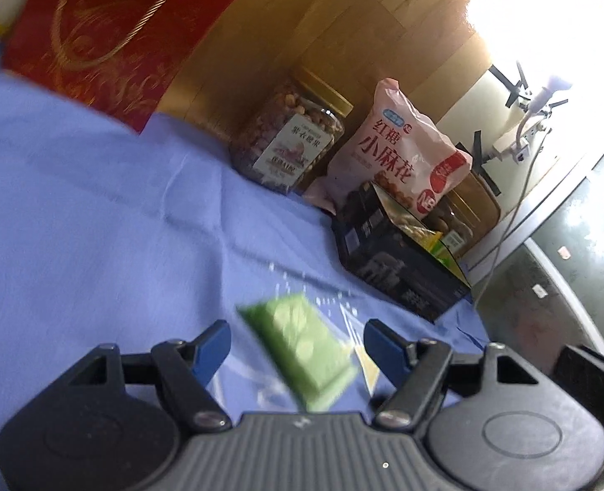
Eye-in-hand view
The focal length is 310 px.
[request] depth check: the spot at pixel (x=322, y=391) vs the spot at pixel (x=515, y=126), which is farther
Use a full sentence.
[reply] Between the spot at pixel (x=515, y=126) and the spot at pixel (x=322, y=391), the one that lies farther from the camera is the spot at pixel (x=515, y=126).
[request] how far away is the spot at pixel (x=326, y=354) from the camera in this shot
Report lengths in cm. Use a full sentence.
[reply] In this image, the depth of the spot at pixel (x=326, y=354) is roughly 19.8cm.
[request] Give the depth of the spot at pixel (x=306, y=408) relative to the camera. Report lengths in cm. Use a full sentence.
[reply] The camera's distance to the spot at pixel (x=306, y=408) comes out to 17.1cm.
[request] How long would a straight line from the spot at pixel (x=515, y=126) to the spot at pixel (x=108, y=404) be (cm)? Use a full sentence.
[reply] The distance from the spot at pixel (x=515, y=126) to the spot at pixel (x=108, y=404) is 72.6cm.
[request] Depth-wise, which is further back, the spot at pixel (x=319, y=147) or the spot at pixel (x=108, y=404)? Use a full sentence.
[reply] Of the spot at pixel (x=319, y=147) and the spot at pixel (x=108, y=404), the more remote from the camera is the spot at pixel (x=319, y=147).
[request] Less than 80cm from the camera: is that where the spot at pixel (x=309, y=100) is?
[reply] Yep.
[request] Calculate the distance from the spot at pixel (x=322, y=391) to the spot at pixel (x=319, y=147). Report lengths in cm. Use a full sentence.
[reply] Taking depth into account, the spot at pixel (x=322, y=391) and the spot at pixel (x=319, y=147) are 29.1cm apart.
